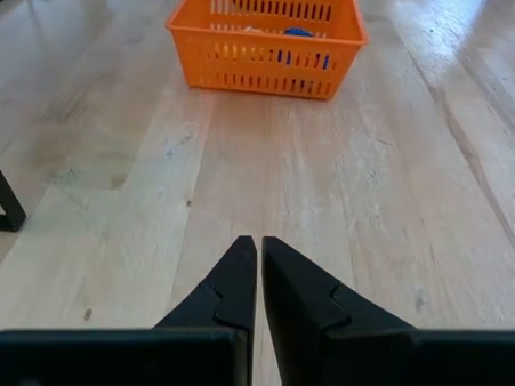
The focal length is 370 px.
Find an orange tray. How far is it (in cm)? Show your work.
Pixel: (266, 37)
Opposite edges: (165, 24), (364, 44)
Apparent size = sqrt((364 - 165)^2 + (44 - 24)^2) = 200 px
Actual size: about 15.3 cm
Distance = focal length * actual size / apparent size = 370 * 15.3 / 200 = 28.3 cm
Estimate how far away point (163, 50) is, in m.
0.39
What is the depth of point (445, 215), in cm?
23.4
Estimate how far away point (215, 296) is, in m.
0.07
